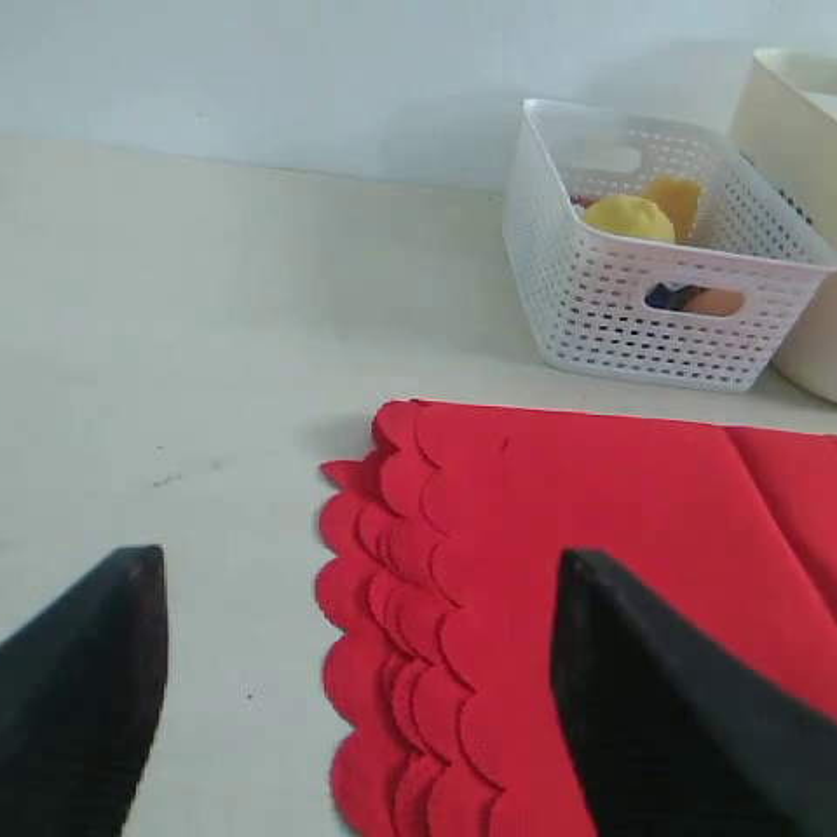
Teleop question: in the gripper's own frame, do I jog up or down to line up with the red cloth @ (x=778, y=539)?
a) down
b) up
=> a
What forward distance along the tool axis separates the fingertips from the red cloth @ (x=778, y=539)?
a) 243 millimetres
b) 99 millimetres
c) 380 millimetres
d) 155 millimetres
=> a
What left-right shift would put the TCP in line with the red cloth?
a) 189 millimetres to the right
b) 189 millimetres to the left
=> a
